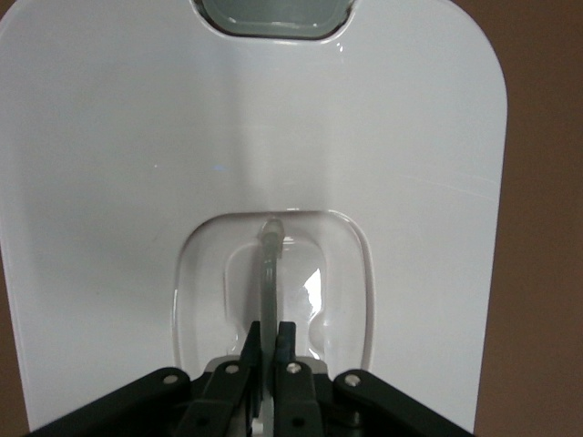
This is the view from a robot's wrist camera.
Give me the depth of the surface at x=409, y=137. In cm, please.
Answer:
Its depth is about 19.0 cm.
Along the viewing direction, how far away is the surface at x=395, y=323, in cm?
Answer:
That's 20.9 cm.
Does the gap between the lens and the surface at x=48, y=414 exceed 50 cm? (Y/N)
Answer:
N.
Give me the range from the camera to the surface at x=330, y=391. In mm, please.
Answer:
113 mm or so.
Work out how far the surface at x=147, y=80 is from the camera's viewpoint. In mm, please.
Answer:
Maybe 189 mm.
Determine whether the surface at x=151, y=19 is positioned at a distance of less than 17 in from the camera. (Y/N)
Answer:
Y.
